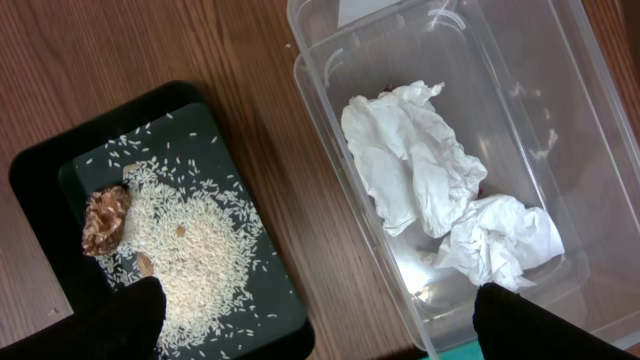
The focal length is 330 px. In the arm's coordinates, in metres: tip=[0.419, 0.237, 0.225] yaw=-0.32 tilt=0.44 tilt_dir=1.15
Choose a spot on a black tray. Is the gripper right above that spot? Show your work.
Black tray: pixel (54, 180)
Spot straight below the gripper: (309, 210)
Offset right in the picture ~ -0.248 m
Offset up in the picture ~ 0.027 m
Picture right, in the arm's axes = (cos(yaw), sin(yaw)) = (cos(-0.32), sin(-0.32)) = (0.949, -0.315)
Picture up, in the arm's axes = (-sin(yaw), cos(yaw)) = (0.315, 0.949)
Move = offset right * picture right + offset up * picture up = -0.248 * (0.949, -0.315) + 0.027 * (0.315, 0.949) = (-0.227, 0.104) m
Goal = tip + move = (0.419, 0.237) + (-0.227, 0.104) = (0.192, 0.341) m
Length of the move = sqrt((-0.227)**2 + 0.104**2) = 0.250 m
Lined up (within 0.02 m)? 0.250 >= 0.02, so no
